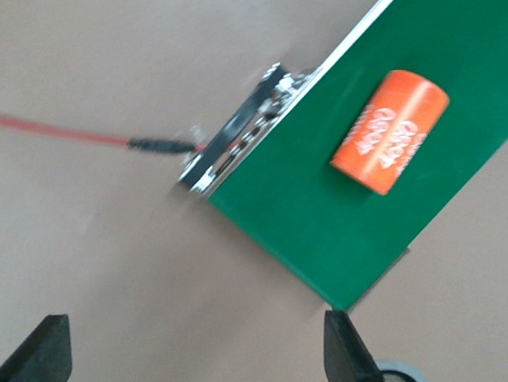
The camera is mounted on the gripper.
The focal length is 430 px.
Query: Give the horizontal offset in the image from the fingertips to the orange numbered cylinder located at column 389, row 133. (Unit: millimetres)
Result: 128 mm to the right
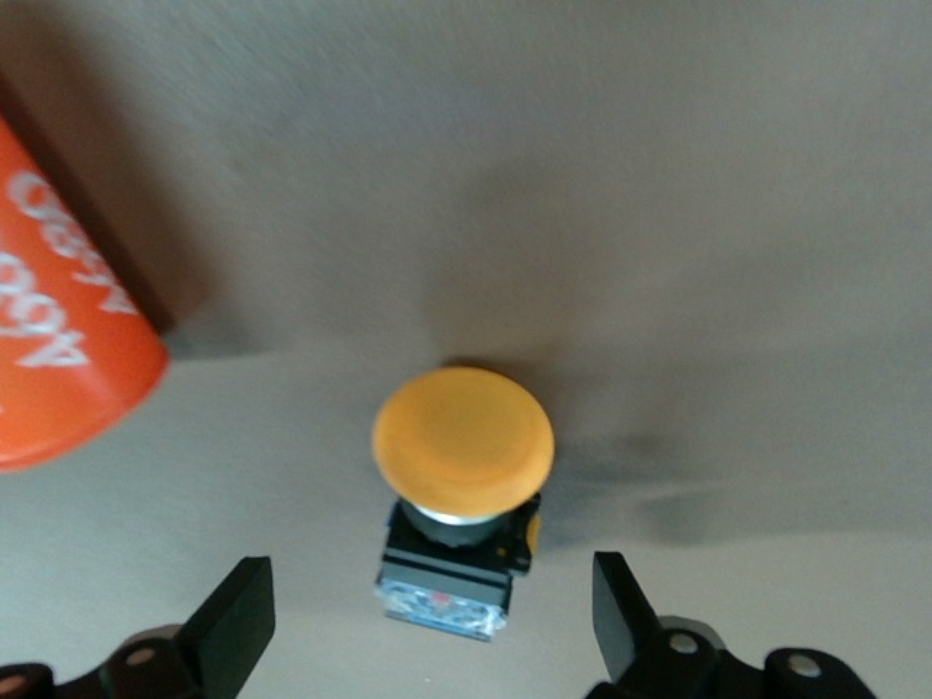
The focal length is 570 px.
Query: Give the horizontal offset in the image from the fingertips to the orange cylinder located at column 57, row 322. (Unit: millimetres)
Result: 73 mm to the left
